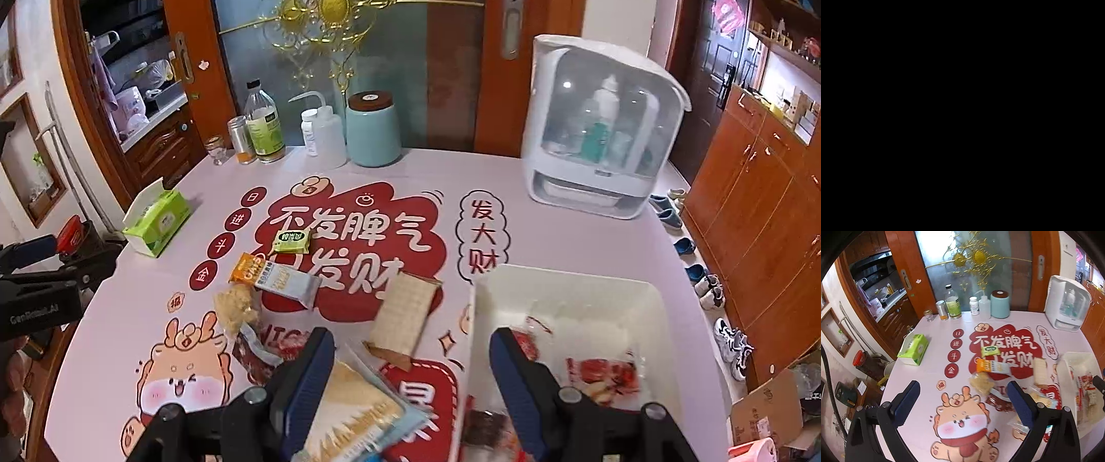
- Tell me the distance between the camera and the green packet located at [989, 350]. (Unit: cm)
- 40.1 cm
- how far apart the tan wafer pack located at [1040, 370] and the dark red packet located at [998, 402]
(Unit: cm)
- 19.2 cm
- How much deeper does the orange-and-white bar located at [991, 366] sit in the image than the dark red packet located at [998, 402] (cm)?
- 5.3 cm
- What distance separates the green tissue box located at [913, 349] from the camera (cm)?
- 40.6 cm
- Tell me the distance from the viewpoint to the teal canister located at [1000, 304]. (Unit: cm)
- 47.0 cm
- please estimate depth for the pale cracker pack located at [980, 384]
(Unit: cm)
- 31.4 cm
- If I'm looking through this camera, how far away is the surface at [988, 324] (cm)?
- 51.8 cm
- For the surface at [1010, 320] and the tan wafer pack located at [1040, 370], whose distance to the camera is larger?
- the surface at [1010, 320]
